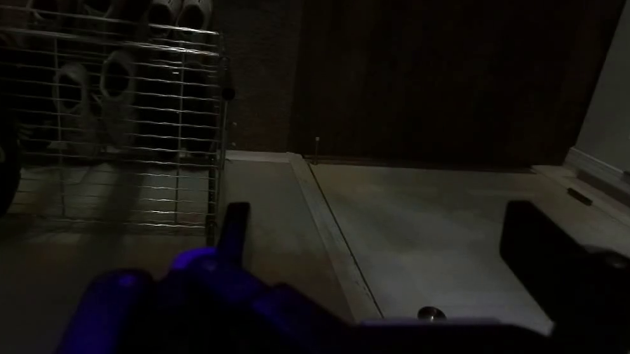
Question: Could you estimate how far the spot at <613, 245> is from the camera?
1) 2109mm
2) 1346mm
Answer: 2) 1346mm

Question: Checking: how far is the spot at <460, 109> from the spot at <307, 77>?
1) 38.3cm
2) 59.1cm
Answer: 2) 59.1cm

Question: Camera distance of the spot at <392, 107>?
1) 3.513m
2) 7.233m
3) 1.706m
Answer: 3) 1.706m

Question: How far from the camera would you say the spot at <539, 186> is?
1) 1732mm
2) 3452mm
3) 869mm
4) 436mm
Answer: 1) 1732mm

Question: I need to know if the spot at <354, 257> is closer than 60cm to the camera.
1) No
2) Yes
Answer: 1) No

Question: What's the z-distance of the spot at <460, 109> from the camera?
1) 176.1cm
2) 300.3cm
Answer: 1) 176.1cm

